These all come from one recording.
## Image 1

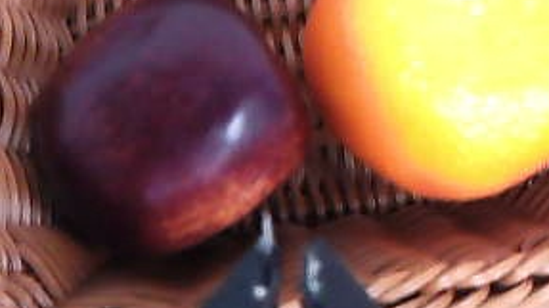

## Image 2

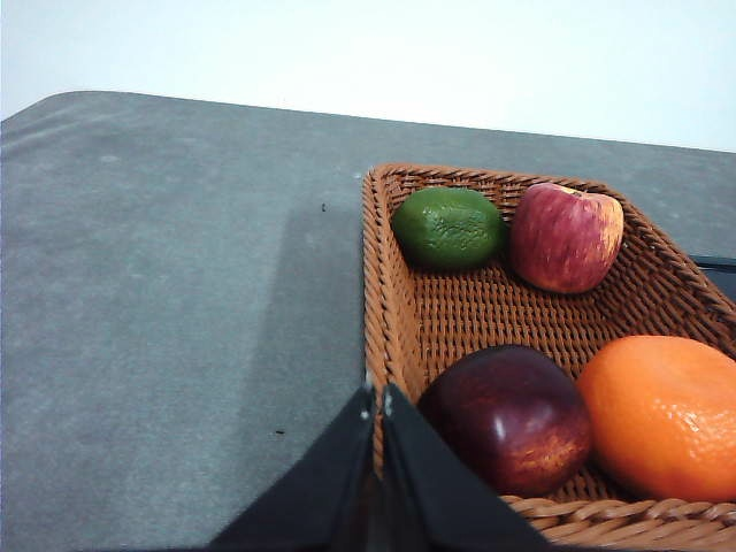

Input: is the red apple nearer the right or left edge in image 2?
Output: right
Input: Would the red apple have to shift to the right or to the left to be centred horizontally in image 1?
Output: right
